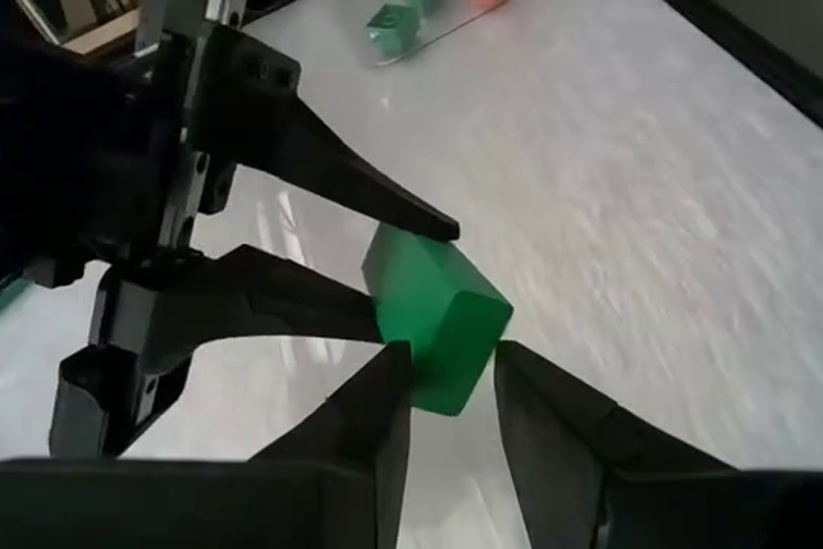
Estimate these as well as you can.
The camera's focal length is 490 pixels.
Q: How far forward along the approach axis does the green square brick at pixel (393, 25) sit relative to the gripper's fingertips?
[1] 13.4 cm
[2] 21.3 cm
[3] 54.1 cm
[4] 34.0 cm
A: 4
Q: Does the green square brick at pixel (393, 25) sit on the left-hand side of the gripper in this picture?
[1] Yes
[2] No
A: 1
Q: The long green block at pixel (444, 311): offset from the fingertips, in the hand frame?
A: 0.0 cm to the right, 1.4 cm up and 0.3 cm back
Q: wrist camera vertical offset from the gripper's centerline to the green square brick at pixel (393, 25)
[1] 11.2 cm down
[2] 11.2 cm up
A: 2
